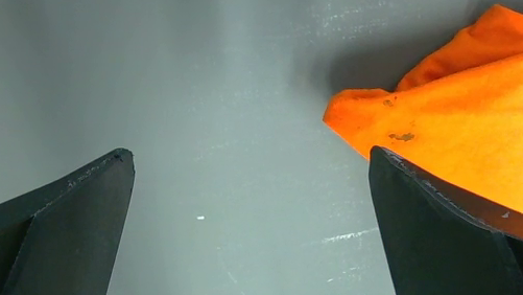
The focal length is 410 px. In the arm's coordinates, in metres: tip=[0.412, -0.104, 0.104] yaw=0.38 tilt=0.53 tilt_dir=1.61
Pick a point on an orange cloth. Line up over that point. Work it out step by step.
Orange cloth: pixel (481, 114)
Where the gripper would land: (221, 85)
Error right in the picture ≈ 0.126 m
Error up in the picture ≈ -0.007 m
Picture right, in the arm's axes = (cos(yaw), sin(yaw)) = (cos(0.38), sin(0.38)) = (0.929, 0.371)
Picture up, in the arm's axes = (-sin(yaw), cos(yaw)) = (-0.371, 0.929)
Move = error right × picture right + error up × picture up = 0.126 × (0.929, 0.371) + (-0.007) × (-0.371, 0.929) = (0.120, 0.040) m
New position = tip + move = (0.412, -0.104) + (0.120, 0.040) = (0.532, -0.064) m
Distance to move = √(0.120² + 0.040²) = 0.126 m
Lined up to begin with (within 0.02 m)? 0.126 ≥ 0.02, so no
